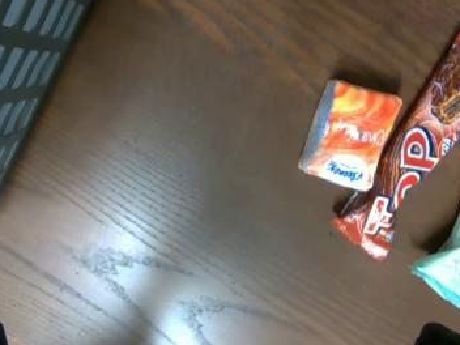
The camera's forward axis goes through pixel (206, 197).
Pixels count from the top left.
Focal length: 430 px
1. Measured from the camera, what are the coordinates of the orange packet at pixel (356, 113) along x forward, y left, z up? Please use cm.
(30.9, -10.9, 6.1)
